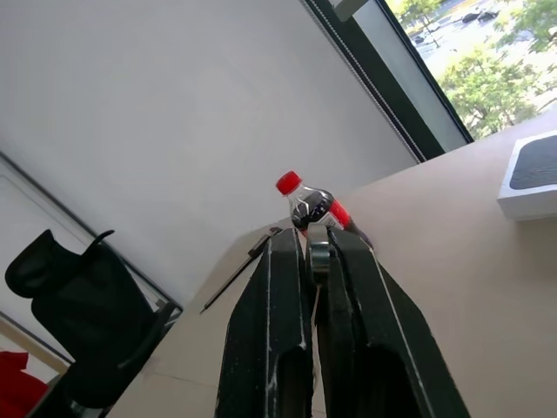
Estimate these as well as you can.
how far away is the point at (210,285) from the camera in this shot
Around 76.6 cm.

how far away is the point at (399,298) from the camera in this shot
Around 6.6 cm.

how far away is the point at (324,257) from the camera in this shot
Around 7.3 cm.

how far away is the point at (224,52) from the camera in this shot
Around 81.0 cm.

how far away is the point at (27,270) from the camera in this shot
Around 98.8 cm.

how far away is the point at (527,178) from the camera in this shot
Around 29.7 cm.

